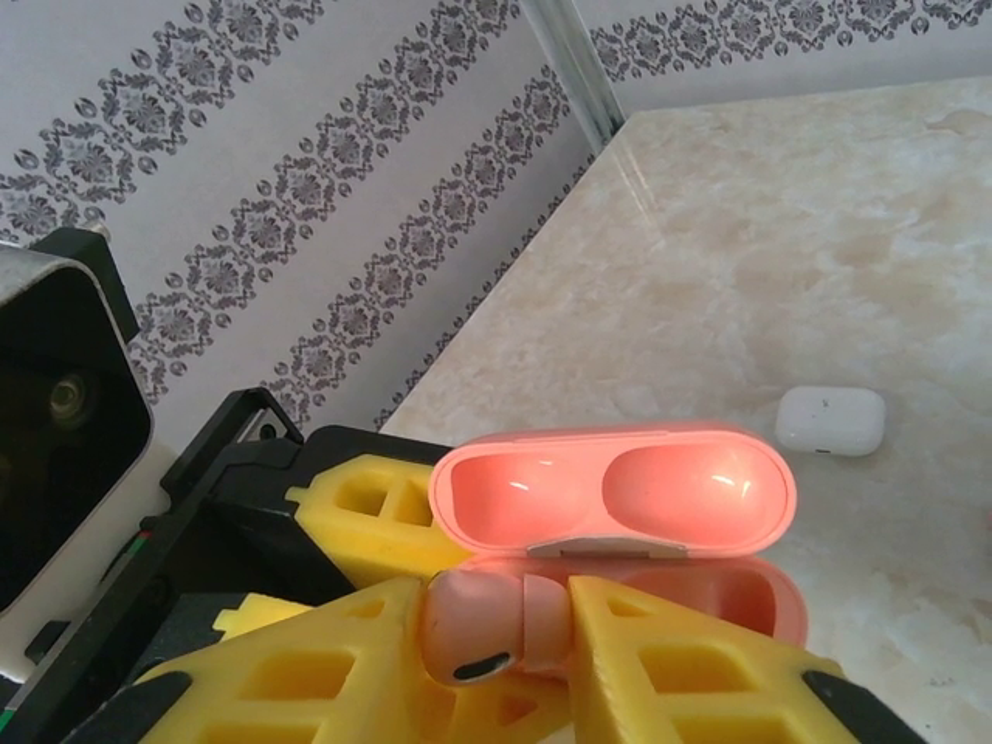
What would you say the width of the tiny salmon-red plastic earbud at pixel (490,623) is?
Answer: 1.3 cm
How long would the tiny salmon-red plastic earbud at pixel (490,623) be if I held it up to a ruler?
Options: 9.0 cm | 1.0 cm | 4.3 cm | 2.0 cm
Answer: 2.0 cm
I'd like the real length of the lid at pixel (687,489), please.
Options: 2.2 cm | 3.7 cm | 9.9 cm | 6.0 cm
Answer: 6.0 cm
